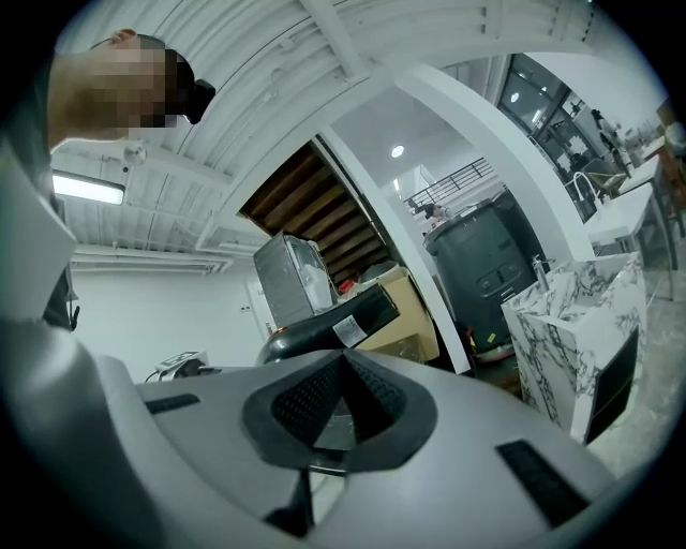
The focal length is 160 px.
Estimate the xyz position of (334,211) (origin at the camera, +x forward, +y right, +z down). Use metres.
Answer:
(2.219, -0.117, -0.856)

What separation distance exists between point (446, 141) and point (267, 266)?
408.4 cm

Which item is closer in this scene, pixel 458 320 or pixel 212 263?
pixel 458 320

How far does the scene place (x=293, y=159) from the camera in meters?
1.642

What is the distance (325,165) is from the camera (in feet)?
5.748

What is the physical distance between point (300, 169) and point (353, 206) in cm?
82.4

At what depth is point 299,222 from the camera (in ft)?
7.203

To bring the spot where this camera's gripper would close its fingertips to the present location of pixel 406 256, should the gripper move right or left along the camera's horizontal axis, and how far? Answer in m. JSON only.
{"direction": "right", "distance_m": 0.401}

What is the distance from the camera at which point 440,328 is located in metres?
0.872

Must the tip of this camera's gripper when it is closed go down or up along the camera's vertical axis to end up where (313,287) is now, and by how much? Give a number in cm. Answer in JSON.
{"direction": "down", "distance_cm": 9.0}

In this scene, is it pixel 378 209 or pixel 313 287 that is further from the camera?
pixel 313 287

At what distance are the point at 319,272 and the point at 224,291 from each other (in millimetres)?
2177

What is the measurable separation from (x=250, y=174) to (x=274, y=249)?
84.9 cm

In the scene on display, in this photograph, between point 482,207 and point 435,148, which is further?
point 435,148

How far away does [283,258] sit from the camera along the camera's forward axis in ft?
4.745

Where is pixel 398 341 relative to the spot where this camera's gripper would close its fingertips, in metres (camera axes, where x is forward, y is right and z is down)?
(0.652, 0.285, 0.300)

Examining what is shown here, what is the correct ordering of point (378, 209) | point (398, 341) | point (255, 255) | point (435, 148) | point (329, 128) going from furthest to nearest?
point (435, 148)
point (255, 255)
point (329, 128)
point (378, 209)
point (398, 341)

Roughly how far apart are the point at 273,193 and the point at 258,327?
238.0 centimetres

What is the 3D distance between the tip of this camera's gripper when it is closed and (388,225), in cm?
101.7

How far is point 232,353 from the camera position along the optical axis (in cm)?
215.1

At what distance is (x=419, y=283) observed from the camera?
930mm

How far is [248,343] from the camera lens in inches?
97.08

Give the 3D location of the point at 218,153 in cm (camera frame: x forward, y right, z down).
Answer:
(118.3, -127.7, -120.7)

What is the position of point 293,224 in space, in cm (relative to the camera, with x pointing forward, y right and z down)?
(224.0, -72.5, -68.6)

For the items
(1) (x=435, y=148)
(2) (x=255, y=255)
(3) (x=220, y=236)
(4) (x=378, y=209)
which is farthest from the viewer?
(1) (x=435, y=148)

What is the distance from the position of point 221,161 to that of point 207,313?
7.318 ft

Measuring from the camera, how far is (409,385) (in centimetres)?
6.1
